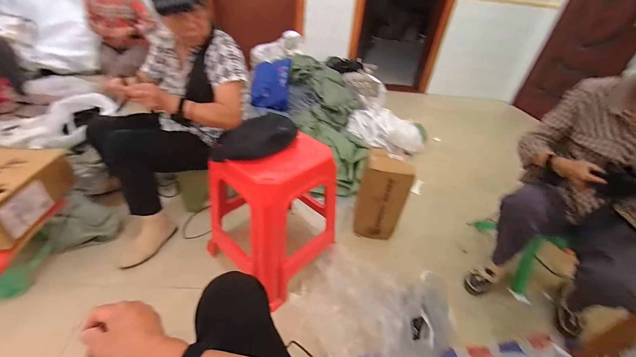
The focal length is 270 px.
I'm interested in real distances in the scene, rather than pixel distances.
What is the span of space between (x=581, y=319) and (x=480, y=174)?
0.933m

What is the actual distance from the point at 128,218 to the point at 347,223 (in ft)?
3.096

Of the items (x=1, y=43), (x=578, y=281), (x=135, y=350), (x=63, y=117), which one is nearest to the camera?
(x=135, y=350)

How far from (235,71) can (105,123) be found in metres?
0.547

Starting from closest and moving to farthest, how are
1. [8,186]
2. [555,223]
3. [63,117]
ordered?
[8,186] < [555,223] < [63,117]

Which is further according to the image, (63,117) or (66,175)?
(63,117)

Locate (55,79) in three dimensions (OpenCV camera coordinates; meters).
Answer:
(-1.981, -0.749, 2.022)

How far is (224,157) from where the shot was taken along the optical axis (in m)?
0.748

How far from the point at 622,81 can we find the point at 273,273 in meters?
1.255

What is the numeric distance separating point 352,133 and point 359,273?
42.11 inches

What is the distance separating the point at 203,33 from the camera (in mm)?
899

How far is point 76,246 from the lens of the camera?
3.301 feet

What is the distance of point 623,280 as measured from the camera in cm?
72.9

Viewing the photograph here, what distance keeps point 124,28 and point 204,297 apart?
2.534 metres

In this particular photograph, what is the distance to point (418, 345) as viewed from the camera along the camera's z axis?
0.738m

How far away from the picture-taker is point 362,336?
84.1 cm

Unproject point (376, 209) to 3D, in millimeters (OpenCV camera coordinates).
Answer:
(243, 128, 1113)

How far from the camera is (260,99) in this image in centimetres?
181.3

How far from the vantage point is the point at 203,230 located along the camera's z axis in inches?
46.23

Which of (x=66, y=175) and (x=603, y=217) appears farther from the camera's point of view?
(x=66, y=175)

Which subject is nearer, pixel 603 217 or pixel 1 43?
pixel 603 217

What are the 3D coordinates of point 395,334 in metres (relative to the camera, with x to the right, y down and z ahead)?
(0.222, 0.449, 0.770)

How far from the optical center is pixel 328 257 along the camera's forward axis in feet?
3.392
